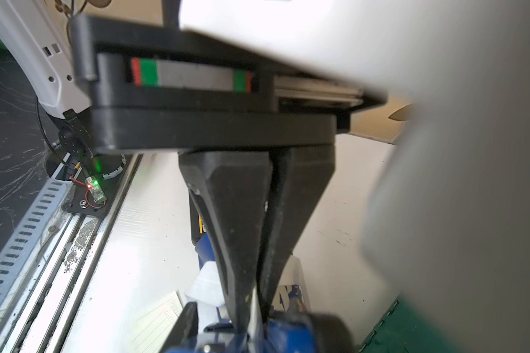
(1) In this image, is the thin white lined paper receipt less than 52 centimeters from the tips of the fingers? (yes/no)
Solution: Yes.
